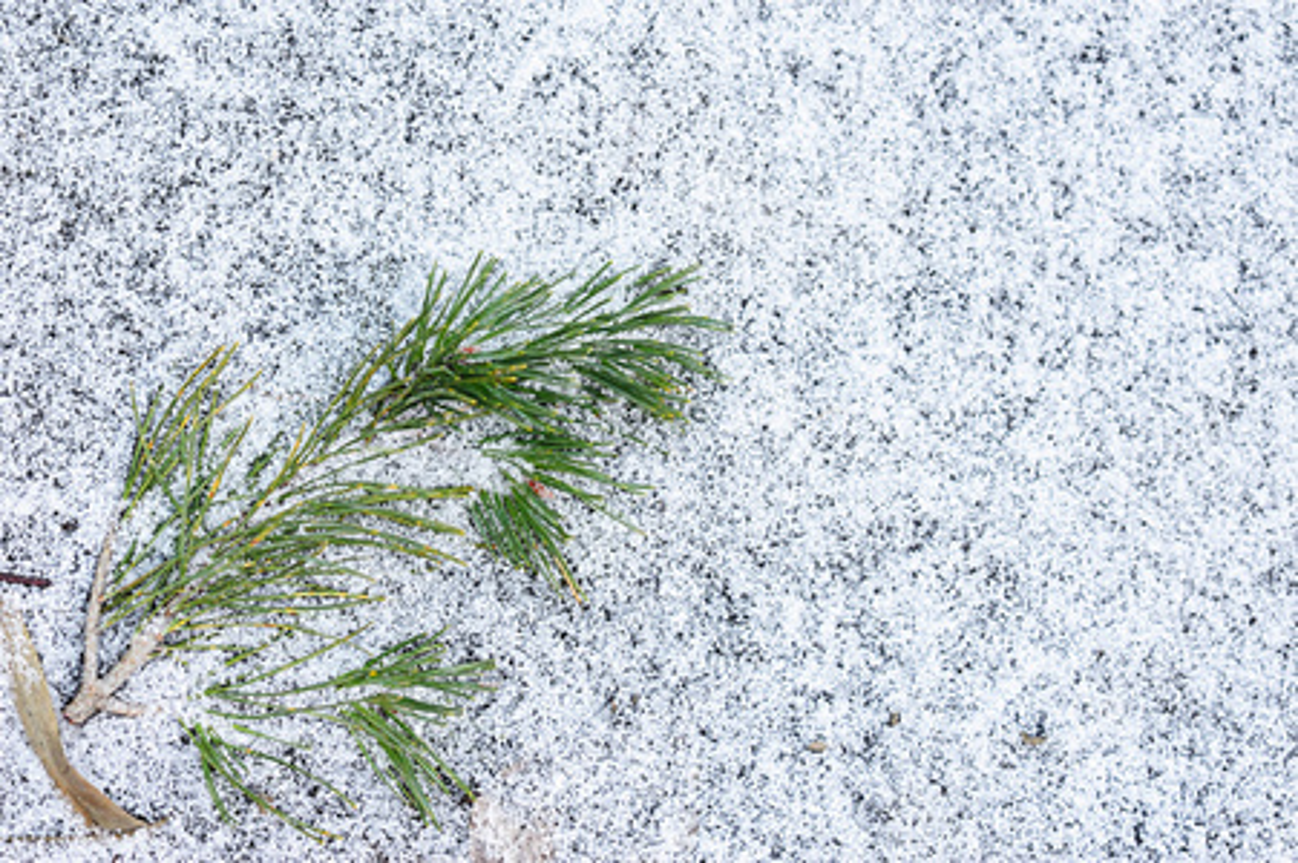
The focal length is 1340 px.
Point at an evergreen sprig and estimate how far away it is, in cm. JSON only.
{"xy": [332, 513], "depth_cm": 41.9}
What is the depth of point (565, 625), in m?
0.436
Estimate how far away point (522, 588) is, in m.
0.436
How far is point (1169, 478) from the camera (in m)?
0.444
